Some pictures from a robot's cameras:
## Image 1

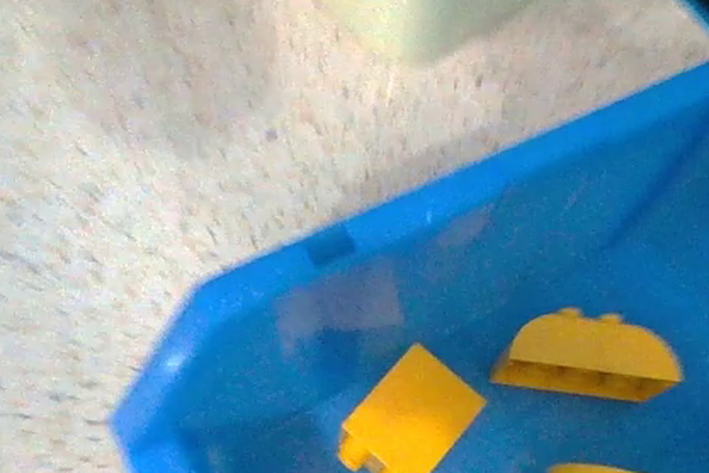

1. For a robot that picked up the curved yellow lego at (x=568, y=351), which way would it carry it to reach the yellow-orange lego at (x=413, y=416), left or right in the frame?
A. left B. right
A.
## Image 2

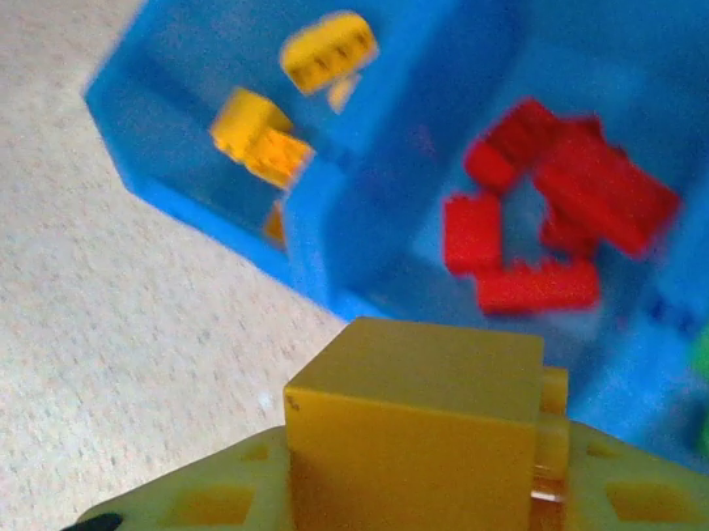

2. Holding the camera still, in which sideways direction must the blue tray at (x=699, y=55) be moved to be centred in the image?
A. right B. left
B.
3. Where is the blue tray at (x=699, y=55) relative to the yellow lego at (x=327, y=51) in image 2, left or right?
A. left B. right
B.
